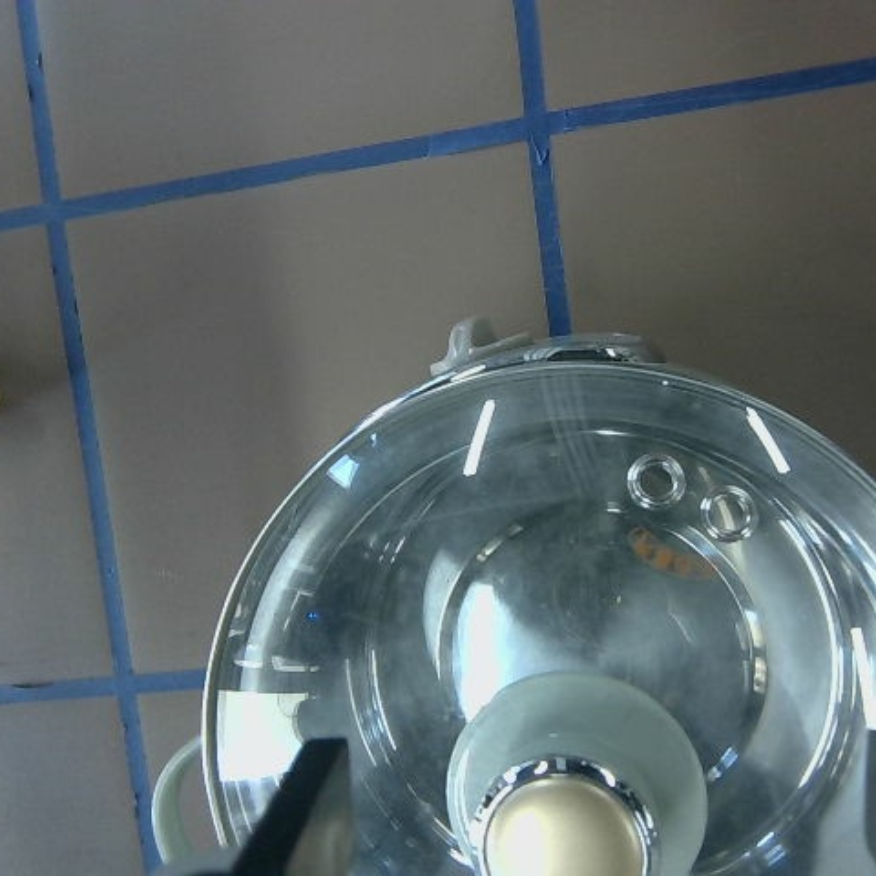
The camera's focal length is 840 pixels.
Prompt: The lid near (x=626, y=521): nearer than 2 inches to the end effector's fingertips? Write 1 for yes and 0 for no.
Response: 0

